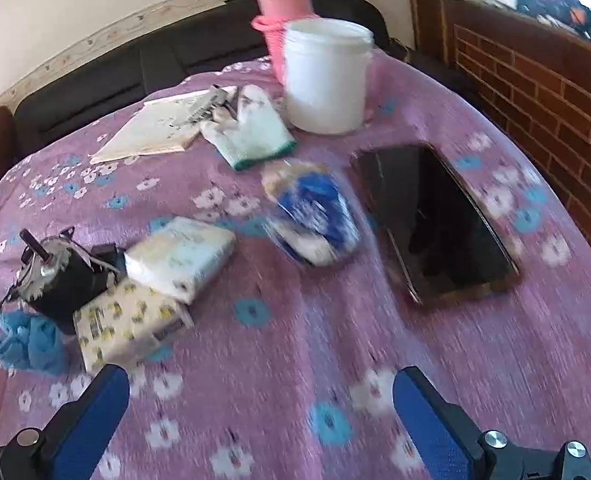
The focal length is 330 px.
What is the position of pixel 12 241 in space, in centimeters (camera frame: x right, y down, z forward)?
(-37.5, -1.0, 32.3)

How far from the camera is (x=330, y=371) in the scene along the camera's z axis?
0.161m

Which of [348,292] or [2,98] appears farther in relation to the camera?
[2,98]

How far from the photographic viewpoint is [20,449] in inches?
1.76

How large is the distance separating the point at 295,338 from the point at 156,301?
8.6 centimetres

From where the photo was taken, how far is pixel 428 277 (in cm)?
18.6

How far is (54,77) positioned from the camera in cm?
128.1

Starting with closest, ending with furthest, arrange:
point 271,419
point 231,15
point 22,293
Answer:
1. point 271,419
2. point 22,293
3. point 231,15

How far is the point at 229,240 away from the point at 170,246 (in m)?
0.041

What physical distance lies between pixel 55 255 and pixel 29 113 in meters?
1.705

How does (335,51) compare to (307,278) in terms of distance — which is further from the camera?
(335,51)

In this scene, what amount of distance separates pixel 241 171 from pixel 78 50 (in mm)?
1693

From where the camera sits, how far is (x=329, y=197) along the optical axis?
0.710ft

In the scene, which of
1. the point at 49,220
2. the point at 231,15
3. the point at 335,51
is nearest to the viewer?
the point at 335,51

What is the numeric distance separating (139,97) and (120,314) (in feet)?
4.710

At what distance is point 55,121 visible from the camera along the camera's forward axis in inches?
49.33

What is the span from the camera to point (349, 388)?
0.502 ft

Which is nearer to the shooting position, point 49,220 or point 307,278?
point 307,278

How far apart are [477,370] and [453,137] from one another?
0.205 m

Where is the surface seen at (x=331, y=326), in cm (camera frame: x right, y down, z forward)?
(2.1, 4.8, 17.9)

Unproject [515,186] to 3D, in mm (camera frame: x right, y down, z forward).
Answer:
(166, -44, 207)

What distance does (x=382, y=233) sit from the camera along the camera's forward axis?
0.219 meters

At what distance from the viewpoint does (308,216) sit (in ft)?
0.687
